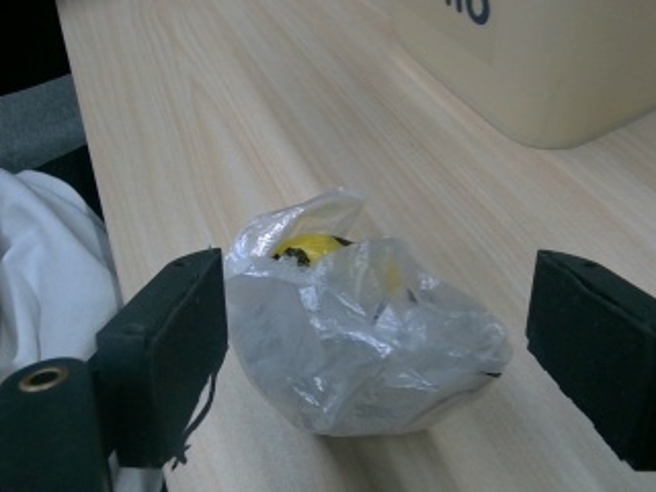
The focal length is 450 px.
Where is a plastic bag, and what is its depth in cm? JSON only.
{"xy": [372, 349], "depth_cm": 10.5}
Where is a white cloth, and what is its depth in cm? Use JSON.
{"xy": [13, 298], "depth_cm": 21.5}
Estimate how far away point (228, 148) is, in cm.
22.8
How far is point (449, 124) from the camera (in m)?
0.215
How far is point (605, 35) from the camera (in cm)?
15.3
